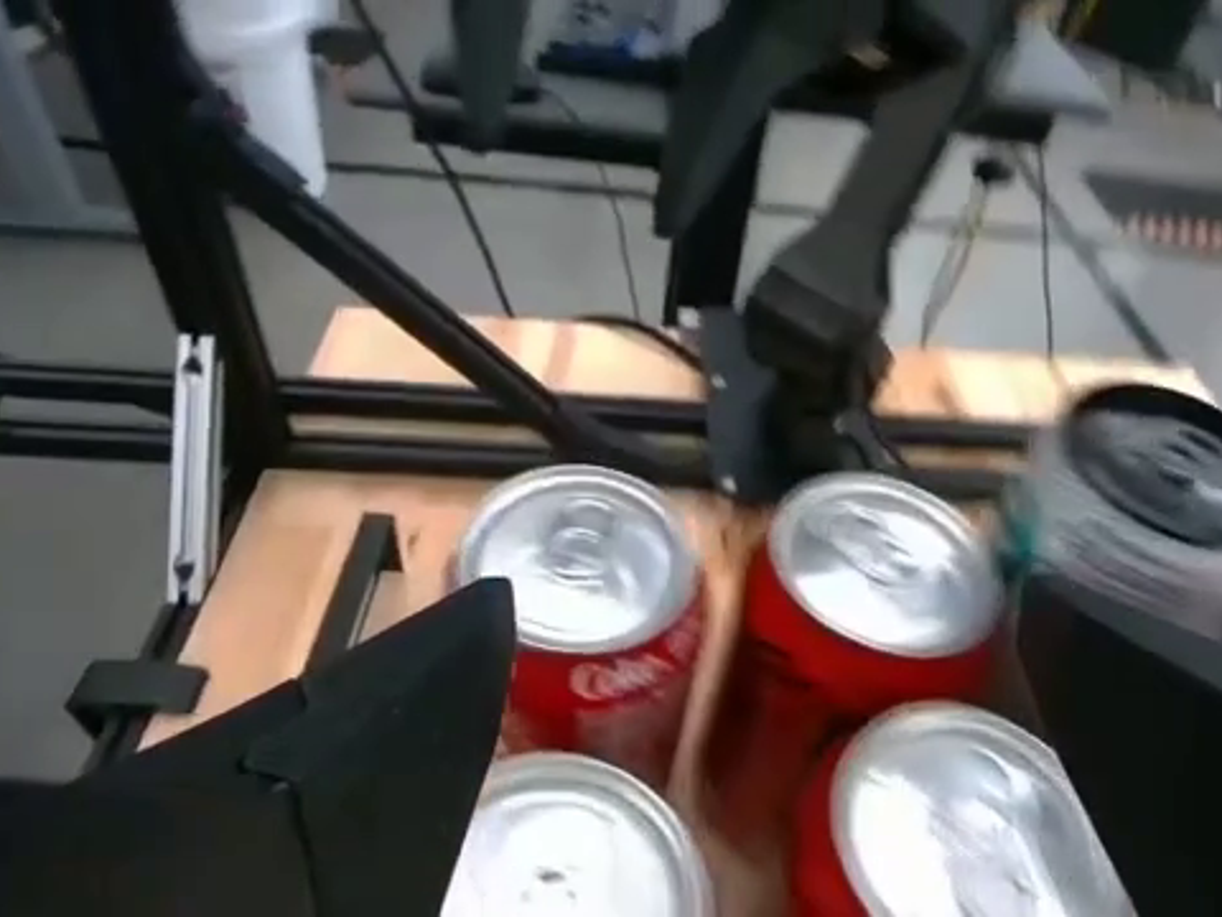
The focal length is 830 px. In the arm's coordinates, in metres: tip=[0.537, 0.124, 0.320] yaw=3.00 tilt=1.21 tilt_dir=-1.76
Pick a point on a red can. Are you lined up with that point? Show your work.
Red can: pixel (871, 582)
Spot straight below the gripper: (706, 838)
Error right in the picture: about 0.040 m
Error up in the picture: about 0.061 m
Picture right, in the arm's axes = (cos(yaw), sin(yaw)) = (cos(3.00), sin(3.00)) = (-0.990, 0.141)
Picture up, in the arm's axes = (-sin(yaw), cos(yaw)) = (-0.141, -0.990)
Move = error right * picture right + error up * picture up = 0.040 * (-0.990, 0.141) + 0.061 * (-0.141, -0.990) = (-0.048, -0.055) m
New position = tip + move = (0.537, 0.124) + (-0.048, -0.055) = (0.489, 0.069) m
Length of the move = sqrt((-0.048)^2 + (-0.055)^2) = 0.073 m
Lined up (within 0.02 m)? 0.073 >= 0.02, so no
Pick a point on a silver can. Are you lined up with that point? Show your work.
Silver can: pixel (1144, 510)
Spot straight below the gripper: (706, 838)
Error right in the picture: about 0.094 m
Error up in the picture: about 0.061 m
Picture right, in the arm's axes = (cos(yaw), sin(yaw)) = (cos(3.00), sin(3.00)) = (-0.990, 0.141)
Picture up, in the arm's axes = (-sin(yaw), cos(yaw)) = (-0.141, -0.990)
Move = error right * picture right + error up * picture up = 0.094 * (-0.990, 0.141) + 0.061 * (-0.141, -0.990) = (-0.102, -0.047) m
New position = tip + move = (0.537, 0.124) + (-0.102, -0.047) = (0.435, 0.077) m
Length of the move = sqrt((-0.102)^2 + (-0.047)^2) = 0.112 m
Lined up (within 0.02 m)? 0.112 >= 0.02, so no
